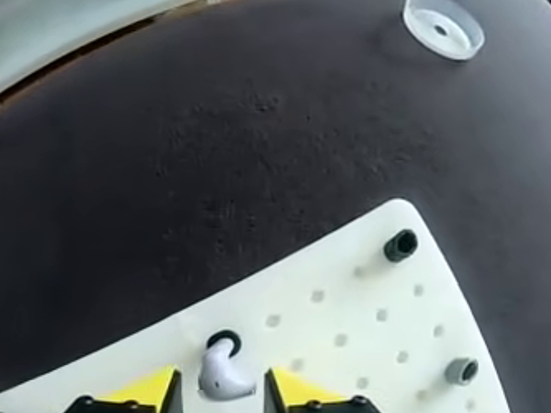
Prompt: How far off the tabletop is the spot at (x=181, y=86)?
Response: about 0.0 cm

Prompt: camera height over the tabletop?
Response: about 14.4 cm

